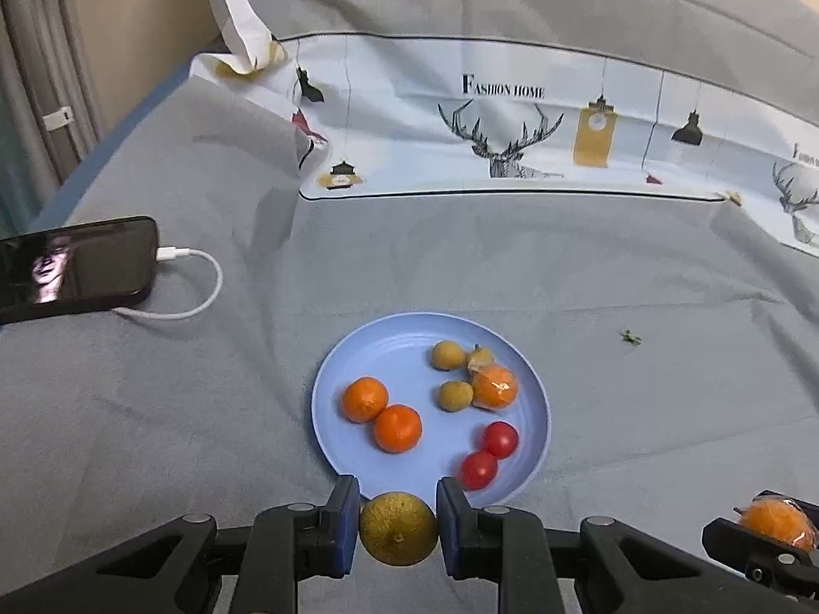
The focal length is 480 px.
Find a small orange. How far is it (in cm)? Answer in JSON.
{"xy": [397, 428], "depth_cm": 36.6}
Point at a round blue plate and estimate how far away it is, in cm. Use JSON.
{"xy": [389, 349], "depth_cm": 43.3}
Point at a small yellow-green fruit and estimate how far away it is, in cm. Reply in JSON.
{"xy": [397, 523], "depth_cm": 12.2}
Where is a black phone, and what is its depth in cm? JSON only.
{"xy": [101, 265], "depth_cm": 26.0}
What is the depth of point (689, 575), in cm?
7.1
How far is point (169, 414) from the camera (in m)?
0.268
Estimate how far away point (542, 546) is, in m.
0.085
